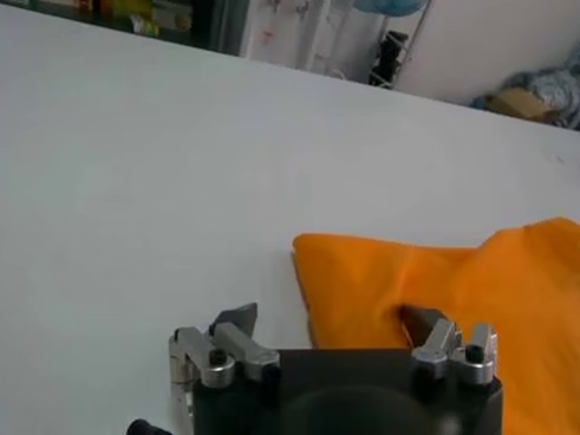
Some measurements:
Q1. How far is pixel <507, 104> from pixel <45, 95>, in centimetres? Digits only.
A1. 231.2

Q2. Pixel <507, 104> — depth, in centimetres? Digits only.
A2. 207.9

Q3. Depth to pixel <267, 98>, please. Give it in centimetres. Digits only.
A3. 43.4

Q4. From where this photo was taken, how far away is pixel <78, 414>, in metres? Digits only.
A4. 0.161

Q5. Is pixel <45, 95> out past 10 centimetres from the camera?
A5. Yes

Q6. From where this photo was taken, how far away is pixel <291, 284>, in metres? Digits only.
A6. 0.242

